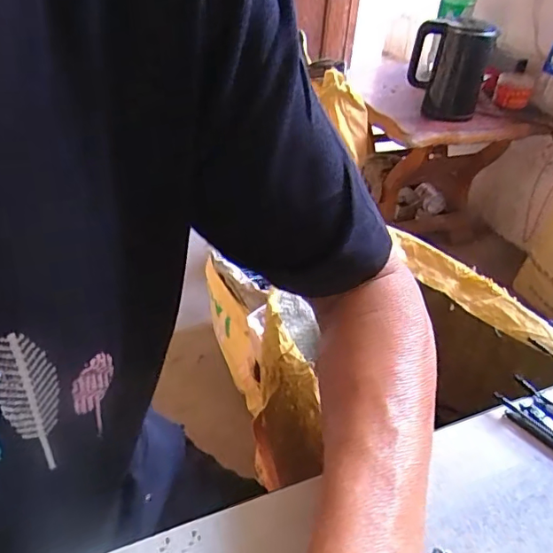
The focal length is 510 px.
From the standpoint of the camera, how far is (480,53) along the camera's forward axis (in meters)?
1.40

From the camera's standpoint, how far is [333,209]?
0.868 feet

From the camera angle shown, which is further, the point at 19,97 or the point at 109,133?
the point at 109,133

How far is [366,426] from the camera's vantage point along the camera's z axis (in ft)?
0.77

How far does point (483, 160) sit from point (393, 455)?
5.740 ft

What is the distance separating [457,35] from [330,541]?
1.49m

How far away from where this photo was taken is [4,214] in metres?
0.18

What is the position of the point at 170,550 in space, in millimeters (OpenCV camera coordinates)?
(-51, 131, 246)

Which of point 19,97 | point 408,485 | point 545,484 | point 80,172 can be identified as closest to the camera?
point 19,97

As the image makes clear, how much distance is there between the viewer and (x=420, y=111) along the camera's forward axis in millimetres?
1512

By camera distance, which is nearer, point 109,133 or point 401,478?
point 109,133

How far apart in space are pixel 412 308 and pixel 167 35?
0.18 meters

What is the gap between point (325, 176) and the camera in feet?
0.85

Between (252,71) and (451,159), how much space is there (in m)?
1.85

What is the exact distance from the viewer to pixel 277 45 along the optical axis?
0.22m

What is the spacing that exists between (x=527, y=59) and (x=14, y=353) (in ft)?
6.07

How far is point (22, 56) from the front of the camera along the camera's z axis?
0.17 m

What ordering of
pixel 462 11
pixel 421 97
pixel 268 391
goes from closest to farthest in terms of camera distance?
pixel 268 391, pixel 421 97, pixel 462 11

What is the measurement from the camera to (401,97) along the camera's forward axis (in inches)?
63.62

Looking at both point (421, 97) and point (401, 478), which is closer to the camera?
point (401, 478)

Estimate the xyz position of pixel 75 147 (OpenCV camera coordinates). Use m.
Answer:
(-0.076, -0.049, 0.194)

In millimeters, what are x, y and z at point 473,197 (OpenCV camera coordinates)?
(799, -321, 2086)
